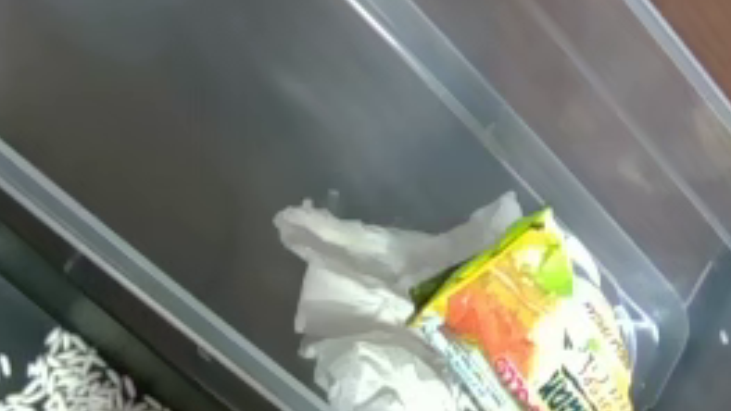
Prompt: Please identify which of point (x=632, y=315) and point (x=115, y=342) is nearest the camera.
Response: Point (x=115, y=342)

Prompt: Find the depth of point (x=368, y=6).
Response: Around 303 millimetres

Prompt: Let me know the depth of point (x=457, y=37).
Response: Around 305 millimetres

